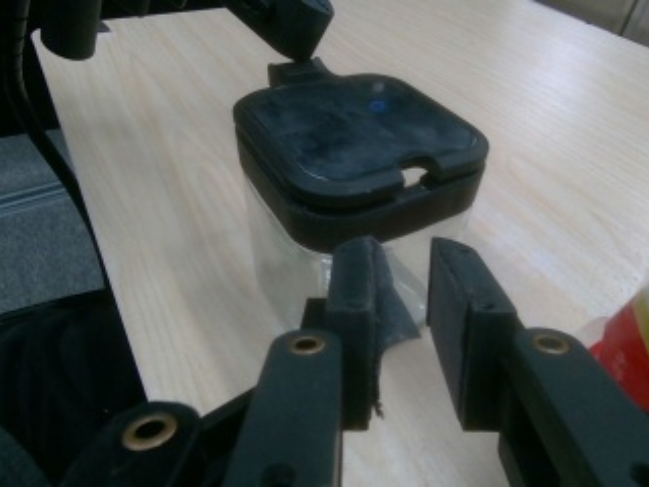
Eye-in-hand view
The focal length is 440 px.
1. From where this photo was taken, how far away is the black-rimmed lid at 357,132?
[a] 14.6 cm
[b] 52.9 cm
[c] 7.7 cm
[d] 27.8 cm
[a] 14.6 cm
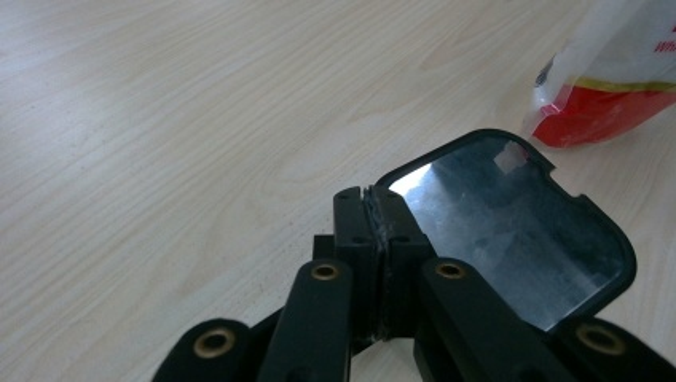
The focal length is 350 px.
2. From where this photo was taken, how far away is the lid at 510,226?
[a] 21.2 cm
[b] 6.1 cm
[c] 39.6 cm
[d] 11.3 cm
[a] 21.2 cm
